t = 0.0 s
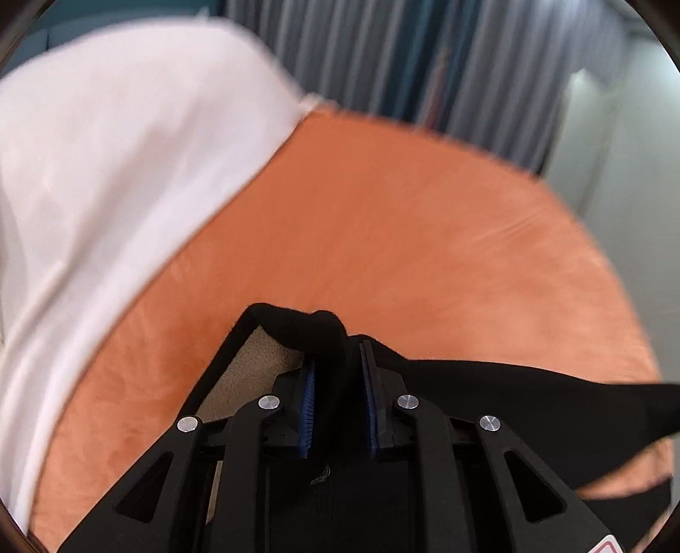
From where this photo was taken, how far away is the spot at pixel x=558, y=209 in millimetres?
719 mm.
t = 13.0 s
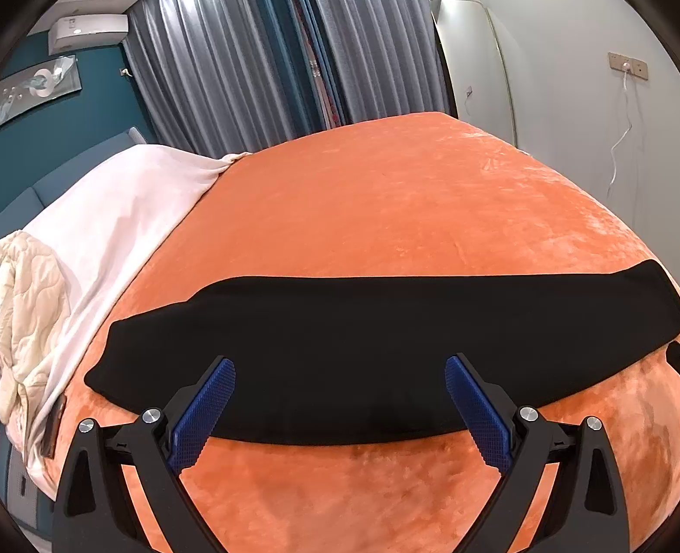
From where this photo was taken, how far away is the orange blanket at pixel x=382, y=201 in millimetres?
516 mm.
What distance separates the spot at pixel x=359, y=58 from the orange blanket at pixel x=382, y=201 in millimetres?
1641 mm.
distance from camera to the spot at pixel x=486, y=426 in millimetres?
70 mm.
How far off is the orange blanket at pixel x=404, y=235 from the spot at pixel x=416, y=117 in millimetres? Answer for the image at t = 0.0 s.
1415 mm.
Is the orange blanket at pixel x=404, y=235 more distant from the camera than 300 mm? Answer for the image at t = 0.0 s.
Yes.
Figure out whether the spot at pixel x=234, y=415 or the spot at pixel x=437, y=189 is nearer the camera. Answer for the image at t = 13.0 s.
The spot at pixel x=234, y=415.
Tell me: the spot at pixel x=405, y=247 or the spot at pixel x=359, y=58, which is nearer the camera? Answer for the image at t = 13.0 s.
The spot at pixel x=405, y=247.
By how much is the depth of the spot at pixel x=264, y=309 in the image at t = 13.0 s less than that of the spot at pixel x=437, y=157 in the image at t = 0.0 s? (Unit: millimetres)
378 mm.
